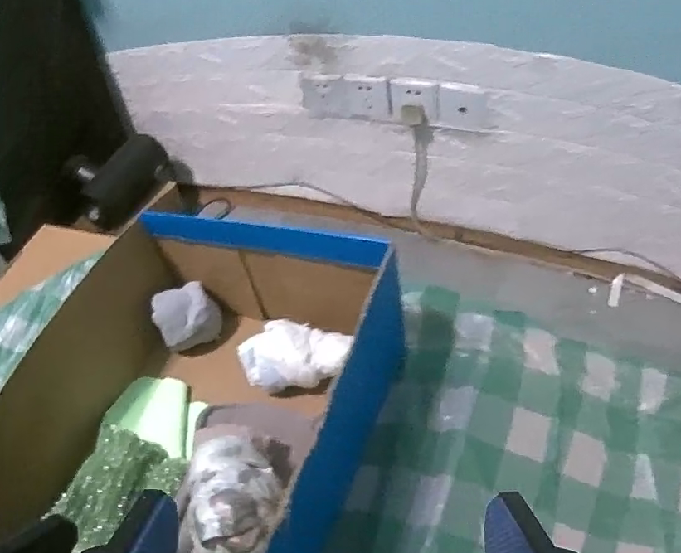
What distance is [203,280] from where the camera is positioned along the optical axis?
1.430ft

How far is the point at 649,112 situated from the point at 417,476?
67.5cm

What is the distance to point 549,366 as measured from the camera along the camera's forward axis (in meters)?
0.355

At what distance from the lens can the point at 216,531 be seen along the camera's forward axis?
0.221 meters

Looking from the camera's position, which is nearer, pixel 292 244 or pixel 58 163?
pixel 292 244

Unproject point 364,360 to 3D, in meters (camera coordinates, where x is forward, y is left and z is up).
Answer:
(0.296, -0.014, -0.049)

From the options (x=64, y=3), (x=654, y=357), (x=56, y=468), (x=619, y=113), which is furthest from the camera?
(x=64, y=3)

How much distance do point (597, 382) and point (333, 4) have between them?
0.712 meters

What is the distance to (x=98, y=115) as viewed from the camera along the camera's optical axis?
105.7 centimetres

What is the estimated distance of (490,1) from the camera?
66.4 cm

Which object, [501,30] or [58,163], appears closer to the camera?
[501,30]

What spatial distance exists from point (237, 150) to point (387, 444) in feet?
2.941

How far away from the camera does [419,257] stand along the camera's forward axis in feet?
3.263

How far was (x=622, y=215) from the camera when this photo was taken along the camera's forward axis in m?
0.805

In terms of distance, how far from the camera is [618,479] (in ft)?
0.982

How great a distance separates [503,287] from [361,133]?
0.387 meters

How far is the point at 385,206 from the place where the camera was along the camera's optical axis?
1047mm

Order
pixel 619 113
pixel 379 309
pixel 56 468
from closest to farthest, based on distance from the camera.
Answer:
pixel 379 309
pixel 56 468
pixel 619 113

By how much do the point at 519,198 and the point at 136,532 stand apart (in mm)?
905

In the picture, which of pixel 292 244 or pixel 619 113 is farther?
pixel 619 113

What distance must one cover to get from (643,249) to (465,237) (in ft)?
1.150

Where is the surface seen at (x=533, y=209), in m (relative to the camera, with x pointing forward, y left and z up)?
(0.892, -0.351, 0.133)

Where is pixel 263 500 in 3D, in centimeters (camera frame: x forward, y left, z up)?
(24.1, 4.0, -11.3)
